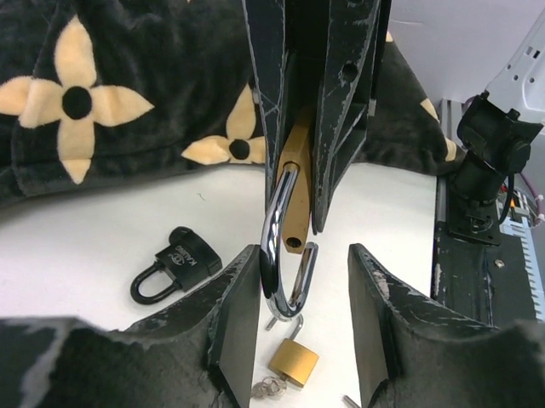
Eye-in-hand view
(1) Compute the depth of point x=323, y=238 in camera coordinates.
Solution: around 45.3 cm
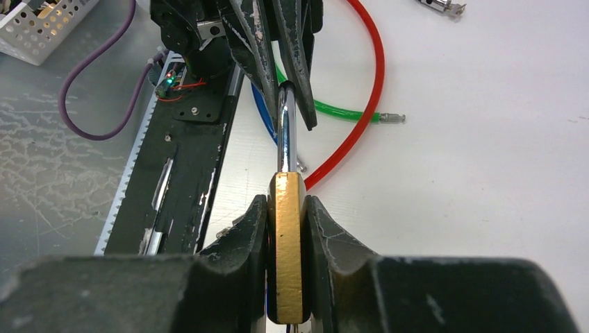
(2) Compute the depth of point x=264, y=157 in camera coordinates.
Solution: around 39.8 cm
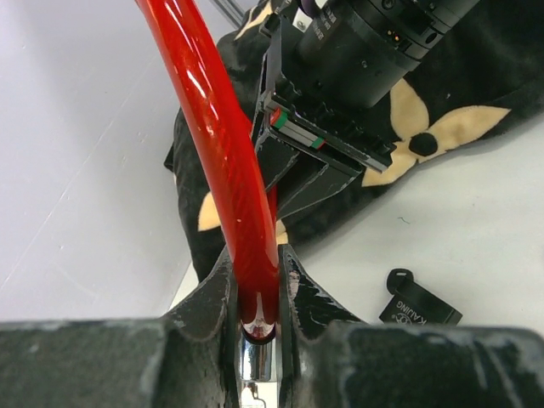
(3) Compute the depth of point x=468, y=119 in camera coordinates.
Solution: around 37.4 cm
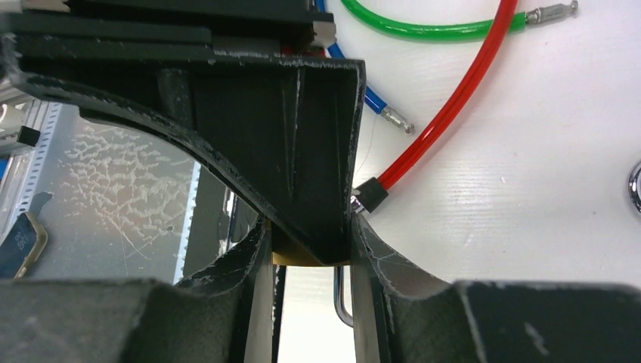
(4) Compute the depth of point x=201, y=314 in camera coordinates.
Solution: around 4.8 cm
